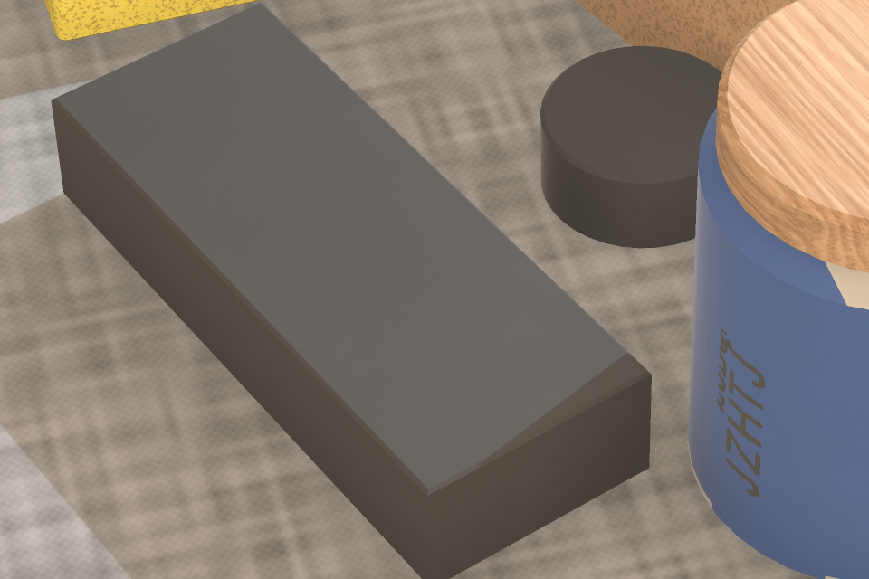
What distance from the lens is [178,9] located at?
3.036ft

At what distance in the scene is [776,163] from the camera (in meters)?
0.720

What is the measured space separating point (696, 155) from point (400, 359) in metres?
0.104

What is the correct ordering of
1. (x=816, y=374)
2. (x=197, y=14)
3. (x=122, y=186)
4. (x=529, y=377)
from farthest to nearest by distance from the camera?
(x=197, y=14)
(x=122, y=186)
(x=529, y=377)
(x=816, y=374)

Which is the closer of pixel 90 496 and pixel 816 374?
pixel 816 374

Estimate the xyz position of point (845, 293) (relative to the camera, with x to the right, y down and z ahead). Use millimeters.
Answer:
(84, 1, 719)

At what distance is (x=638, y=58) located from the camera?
87.8 cm

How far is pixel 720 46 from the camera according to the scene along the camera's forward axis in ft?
2.891

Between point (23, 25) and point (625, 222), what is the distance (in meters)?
0.179

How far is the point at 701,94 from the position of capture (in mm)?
868

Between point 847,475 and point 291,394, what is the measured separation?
134 mm

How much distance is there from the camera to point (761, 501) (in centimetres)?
77.4

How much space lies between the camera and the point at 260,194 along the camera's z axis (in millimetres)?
833

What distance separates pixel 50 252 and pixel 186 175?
0.164ft

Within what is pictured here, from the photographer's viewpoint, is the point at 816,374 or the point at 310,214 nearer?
the point at 816,374

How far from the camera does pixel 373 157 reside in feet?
2.759

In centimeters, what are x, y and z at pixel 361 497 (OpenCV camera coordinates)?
(-1.7, 4.7, 79.9)
